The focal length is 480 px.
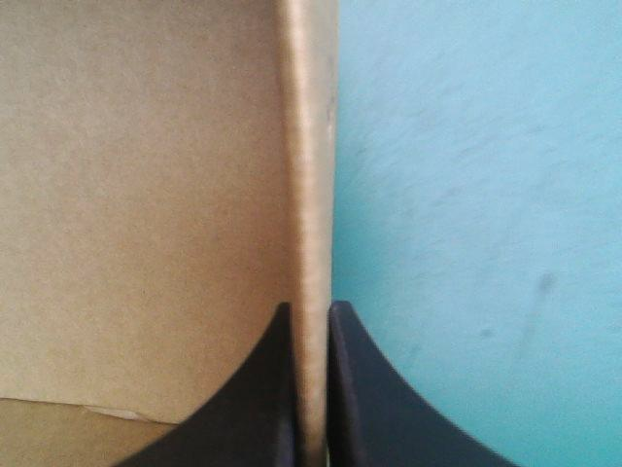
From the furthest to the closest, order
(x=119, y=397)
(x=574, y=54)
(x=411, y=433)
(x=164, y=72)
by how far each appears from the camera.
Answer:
(x=574, y=54)
(x=119, y=397)
(x=164, y=72)
(x=411, y=433)

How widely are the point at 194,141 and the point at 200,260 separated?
4.4cm

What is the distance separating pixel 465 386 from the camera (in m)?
0.25

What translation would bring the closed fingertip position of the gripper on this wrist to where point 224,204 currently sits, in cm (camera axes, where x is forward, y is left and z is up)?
(4.9, 3.2, 3.4)

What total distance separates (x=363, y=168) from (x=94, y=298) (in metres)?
0.14

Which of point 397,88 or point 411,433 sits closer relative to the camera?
point 411,433

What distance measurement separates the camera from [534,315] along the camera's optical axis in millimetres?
247

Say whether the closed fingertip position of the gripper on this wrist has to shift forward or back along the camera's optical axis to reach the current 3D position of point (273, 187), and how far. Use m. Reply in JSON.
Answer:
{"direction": "forward", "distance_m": 0.047}

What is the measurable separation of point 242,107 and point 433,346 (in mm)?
163

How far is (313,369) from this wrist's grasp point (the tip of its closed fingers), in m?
0.03

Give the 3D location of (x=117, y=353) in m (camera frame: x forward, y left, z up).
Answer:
(0.189, 0.075, -0.056)

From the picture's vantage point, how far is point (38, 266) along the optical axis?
18.3 centimetres

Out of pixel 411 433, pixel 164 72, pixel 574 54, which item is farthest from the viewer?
pixel 574 54

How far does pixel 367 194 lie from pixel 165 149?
0.11m

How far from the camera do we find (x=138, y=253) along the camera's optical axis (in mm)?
178

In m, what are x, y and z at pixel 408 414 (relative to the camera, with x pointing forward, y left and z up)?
(0.073, -0.015, -0.031)

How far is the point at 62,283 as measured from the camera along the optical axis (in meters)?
0.18

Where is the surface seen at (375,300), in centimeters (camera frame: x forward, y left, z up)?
(25.0, -3.4, -4.6)

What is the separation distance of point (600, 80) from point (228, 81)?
179 mm

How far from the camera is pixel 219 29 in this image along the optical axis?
157 millimetres

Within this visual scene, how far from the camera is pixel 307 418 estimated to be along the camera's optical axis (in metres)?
0.09

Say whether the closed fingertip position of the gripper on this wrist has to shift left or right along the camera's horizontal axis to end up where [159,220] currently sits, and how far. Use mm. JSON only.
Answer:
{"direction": "left", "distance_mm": 56}

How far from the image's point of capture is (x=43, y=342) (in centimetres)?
19.0

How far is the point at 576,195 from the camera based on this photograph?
9.37 inches

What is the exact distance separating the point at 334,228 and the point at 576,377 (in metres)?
0.15

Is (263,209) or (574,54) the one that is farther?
(574,54)

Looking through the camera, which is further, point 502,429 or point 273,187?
point 502,429
